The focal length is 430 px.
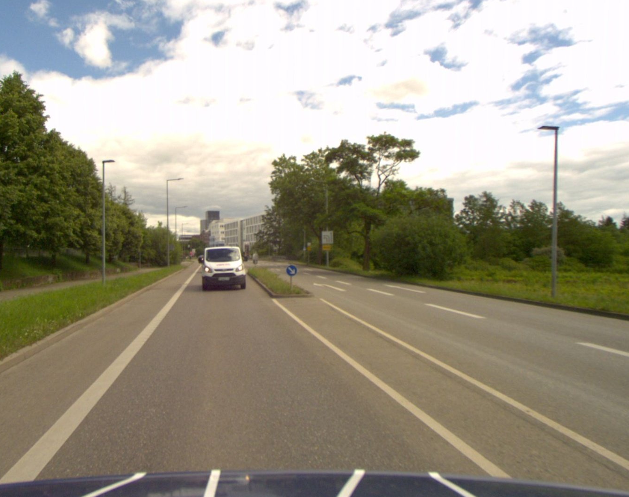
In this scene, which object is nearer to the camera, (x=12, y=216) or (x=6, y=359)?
(x=6, y=359)

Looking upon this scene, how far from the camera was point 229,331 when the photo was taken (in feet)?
28.2

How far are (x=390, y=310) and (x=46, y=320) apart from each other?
29.5ft

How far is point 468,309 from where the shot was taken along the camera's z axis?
13656 millimetres

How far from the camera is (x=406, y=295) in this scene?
17.4 m

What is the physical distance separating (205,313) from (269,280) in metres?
8.70

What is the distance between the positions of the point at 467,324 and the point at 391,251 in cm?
1757

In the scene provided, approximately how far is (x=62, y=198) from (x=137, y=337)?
1953cm

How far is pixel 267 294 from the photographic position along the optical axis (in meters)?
16.0

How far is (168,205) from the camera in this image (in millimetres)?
46149

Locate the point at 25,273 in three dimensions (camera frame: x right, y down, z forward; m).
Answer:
(-19.51, 1.63, 25.30)

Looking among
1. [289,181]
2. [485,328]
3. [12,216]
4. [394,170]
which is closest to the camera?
[485,328]

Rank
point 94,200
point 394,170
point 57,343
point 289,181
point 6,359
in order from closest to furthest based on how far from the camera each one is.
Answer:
point 6,359
point 57,343
point 94,200
point 394,170
point 289,181

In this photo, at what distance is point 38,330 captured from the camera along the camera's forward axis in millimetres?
7917

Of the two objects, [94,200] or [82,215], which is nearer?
[82,215]

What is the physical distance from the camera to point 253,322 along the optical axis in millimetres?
9919

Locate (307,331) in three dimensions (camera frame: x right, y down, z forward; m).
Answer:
(-0.19, 1.69, 8.79)

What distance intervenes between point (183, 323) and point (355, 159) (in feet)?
96.6

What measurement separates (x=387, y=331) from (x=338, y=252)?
6093 centimetres

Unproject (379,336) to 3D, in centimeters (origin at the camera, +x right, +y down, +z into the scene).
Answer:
(113, 166, 849)

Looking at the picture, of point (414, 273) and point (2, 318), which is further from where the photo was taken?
point (414, 273)

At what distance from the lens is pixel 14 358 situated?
5.85 metres

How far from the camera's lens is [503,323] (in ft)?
36.0
